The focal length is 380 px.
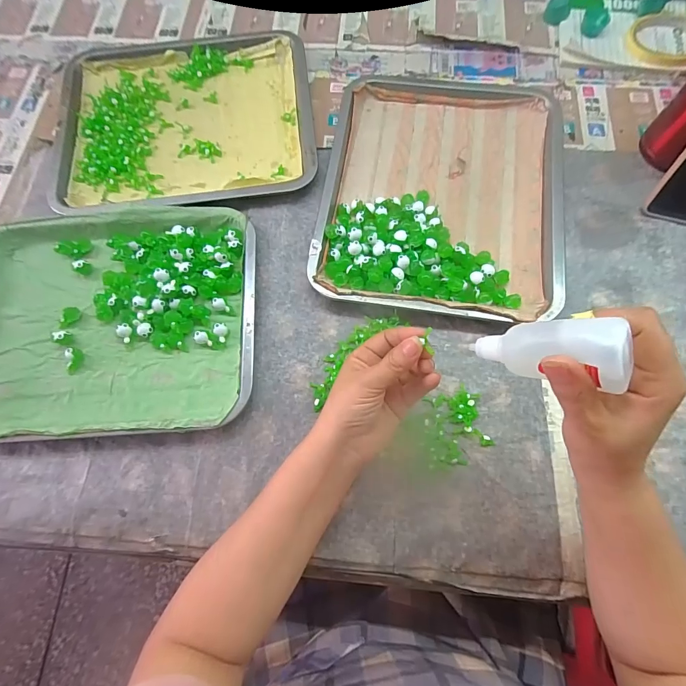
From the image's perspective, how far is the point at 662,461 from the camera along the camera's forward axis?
13.63 inches

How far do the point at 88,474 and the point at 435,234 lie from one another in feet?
1.38

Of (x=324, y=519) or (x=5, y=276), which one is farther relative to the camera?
(x=5, y=276)

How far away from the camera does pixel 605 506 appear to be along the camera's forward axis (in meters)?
0.24

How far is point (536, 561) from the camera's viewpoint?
1.066ft

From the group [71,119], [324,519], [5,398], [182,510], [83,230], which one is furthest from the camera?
[71,119]

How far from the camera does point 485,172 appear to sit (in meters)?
0.45

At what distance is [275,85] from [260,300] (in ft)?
0.99

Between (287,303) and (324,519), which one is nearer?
(324,519)

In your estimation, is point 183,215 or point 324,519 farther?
point 183,215

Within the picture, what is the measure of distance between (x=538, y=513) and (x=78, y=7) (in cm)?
87.3

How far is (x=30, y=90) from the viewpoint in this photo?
0.50m

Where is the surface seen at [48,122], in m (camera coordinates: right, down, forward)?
(-0.381, -0.285, 0.486)

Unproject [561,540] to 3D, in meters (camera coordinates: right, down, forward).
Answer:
(0.191, 0.173, 0.330)

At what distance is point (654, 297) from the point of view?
1.294 feet

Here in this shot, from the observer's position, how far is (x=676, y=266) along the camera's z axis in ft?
1.32

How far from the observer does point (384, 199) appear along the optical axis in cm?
42.8

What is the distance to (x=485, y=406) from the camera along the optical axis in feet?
1.20

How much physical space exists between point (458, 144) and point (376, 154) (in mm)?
100

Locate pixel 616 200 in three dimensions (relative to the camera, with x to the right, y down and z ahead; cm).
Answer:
(31.3, -16.3, 43.1)

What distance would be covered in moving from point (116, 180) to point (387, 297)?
0.36 meters

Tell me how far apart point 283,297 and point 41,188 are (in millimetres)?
328

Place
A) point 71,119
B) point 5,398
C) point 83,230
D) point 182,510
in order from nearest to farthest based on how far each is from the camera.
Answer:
1. point 182,510
2. point 5,398
3. point 83,230
4. point 71,119
